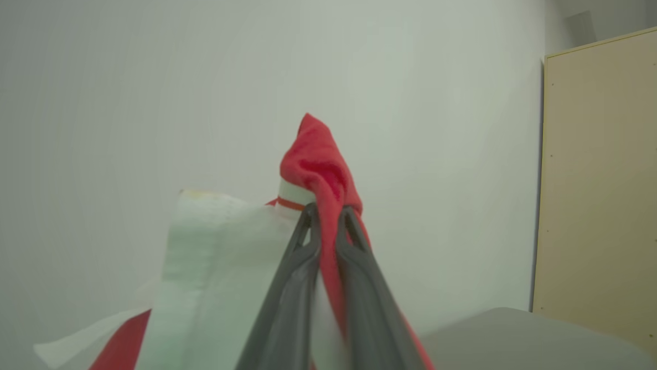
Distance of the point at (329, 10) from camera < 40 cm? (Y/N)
N
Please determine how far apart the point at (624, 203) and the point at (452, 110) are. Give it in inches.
About 28 in
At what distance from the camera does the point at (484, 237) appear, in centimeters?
About 98 cm
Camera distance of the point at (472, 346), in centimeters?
About 74 cm
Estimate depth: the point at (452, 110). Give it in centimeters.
About 87 cm
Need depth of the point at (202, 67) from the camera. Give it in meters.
About 0.49 m
